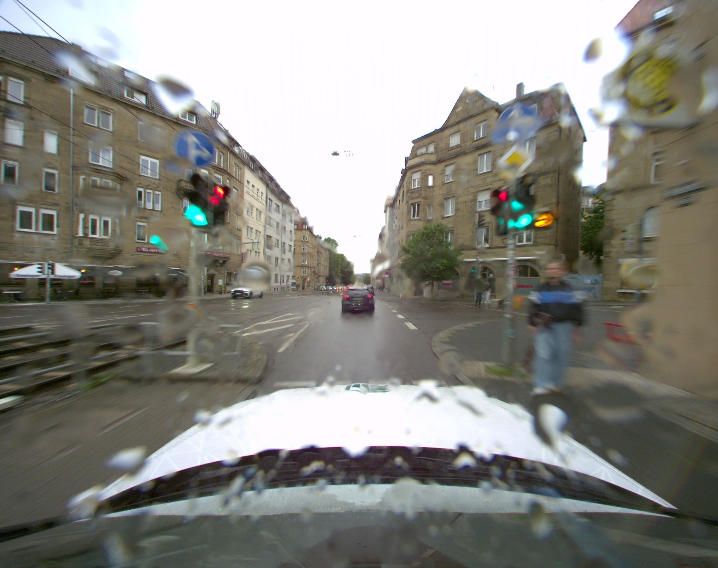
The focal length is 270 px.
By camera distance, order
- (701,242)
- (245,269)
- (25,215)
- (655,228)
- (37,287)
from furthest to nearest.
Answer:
1. (245,269)
2. (25,215)
3. (37,287)
4. (655,228)
5. (701,242)

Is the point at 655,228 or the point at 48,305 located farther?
the point at 48,305

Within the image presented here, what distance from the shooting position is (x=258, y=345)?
242 inches

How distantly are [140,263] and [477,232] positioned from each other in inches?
1331

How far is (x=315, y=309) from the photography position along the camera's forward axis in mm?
16026

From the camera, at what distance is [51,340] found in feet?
25.2

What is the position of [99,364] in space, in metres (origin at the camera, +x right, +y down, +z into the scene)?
(-4.94, 1.51, 5.02)

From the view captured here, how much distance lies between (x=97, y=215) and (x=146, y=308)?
16.9 m

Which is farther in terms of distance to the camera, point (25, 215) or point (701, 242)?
point (25, 215)

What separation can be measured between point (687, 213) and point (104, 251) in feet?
117

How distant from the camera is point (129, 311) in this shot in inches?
558

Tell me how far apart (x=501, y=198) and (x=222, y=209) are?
4807 millimetres

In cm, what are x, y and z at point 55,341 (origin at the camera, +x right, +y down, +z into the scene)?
(-784, 147, 683)

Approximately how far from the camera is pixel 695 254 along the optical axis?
3353mm

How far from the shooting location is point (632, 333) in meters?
4.52

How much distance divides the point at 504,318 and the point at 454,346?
74.1 inches

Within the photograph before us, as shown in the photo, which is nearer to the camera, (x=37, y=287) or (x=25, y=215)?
(x=37, y=287)

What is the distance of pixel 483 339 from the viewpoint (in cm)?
656

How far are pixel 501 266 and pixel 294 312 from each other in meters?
18.9

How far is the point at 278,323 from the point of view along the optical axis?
34.2 ft

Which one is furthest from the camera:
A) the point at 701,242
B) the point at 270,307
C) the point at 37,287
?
the point at 37,287

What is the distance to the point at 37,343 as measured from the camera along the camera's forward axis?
7.29 metres

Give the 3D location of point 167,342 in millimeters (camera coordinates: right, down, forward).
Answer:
(-5381, 1630, 7351)
